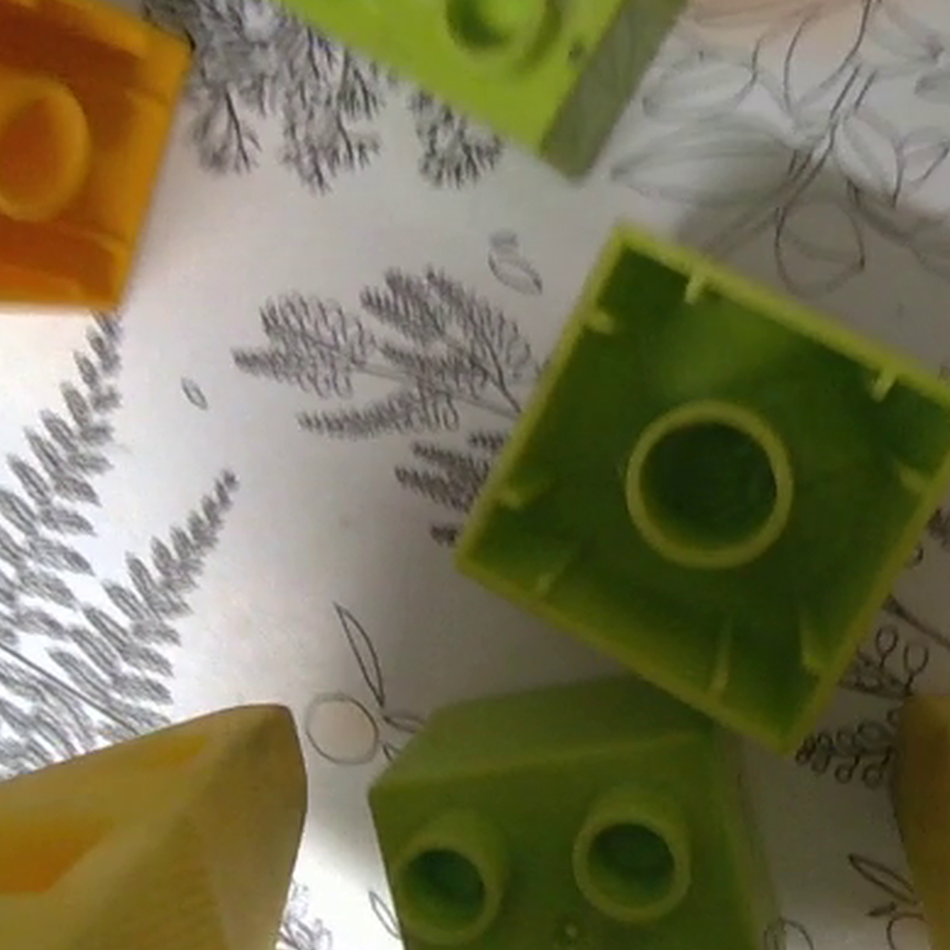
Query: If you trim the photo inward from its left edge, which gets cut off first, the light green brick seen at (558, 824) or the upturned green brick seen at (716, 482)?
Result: the light green brick
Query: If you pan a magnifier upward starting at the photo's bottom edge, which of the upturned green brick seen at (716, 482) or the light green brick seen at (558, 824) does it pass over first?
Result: the light green brick
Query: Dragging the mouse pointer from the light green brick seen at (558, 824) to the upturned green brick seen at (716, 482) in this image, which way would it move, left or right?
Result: right
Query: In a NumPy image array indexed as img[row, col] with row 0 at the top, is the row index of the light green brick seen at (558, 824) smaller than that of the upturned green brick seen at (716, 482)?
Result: no
